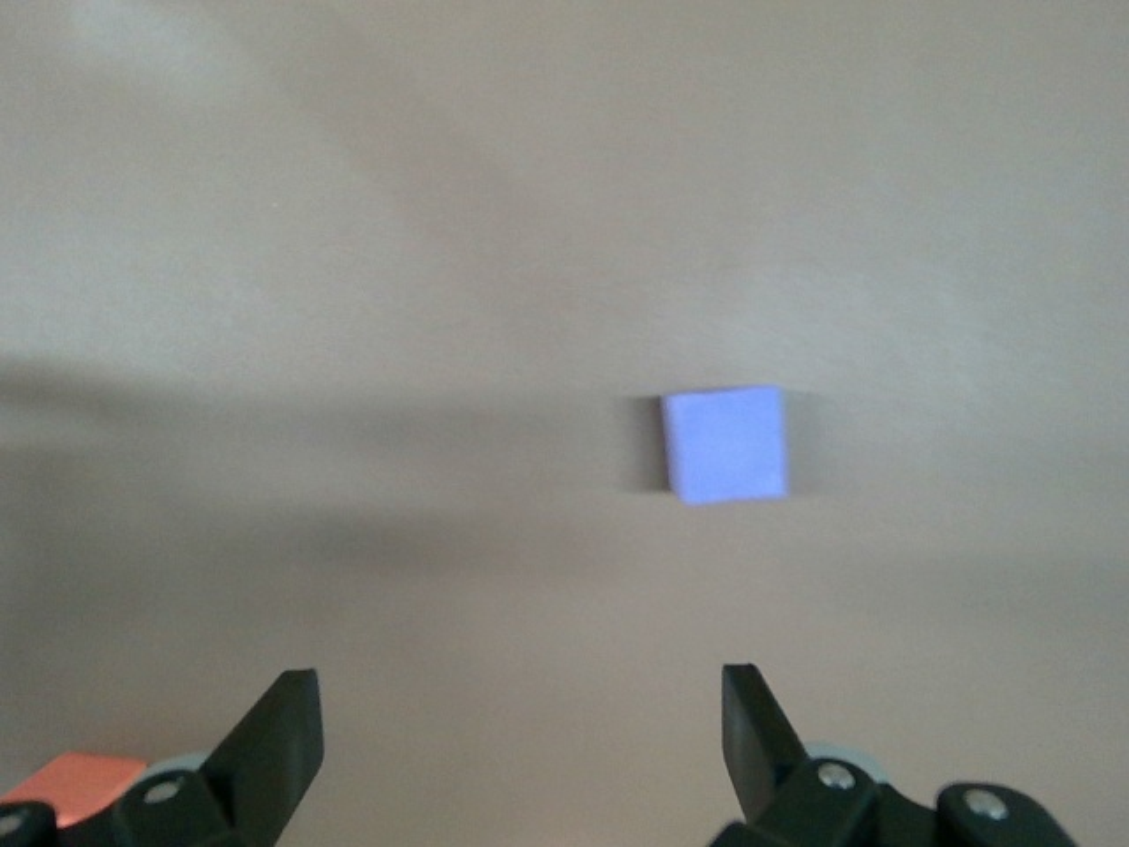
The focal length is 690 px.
In a Ken Burns effect going from the orange block at (x=80, y=784) to the light blue block at (x=727, y=450), does the view drift right or left?
=> right
To check whether a tray fits between them, you run a ruler from the orange block at (x=80, y=784) toward the light blue block at (x=727, y=450). Which way in the picture does it point, left or right?
=> right
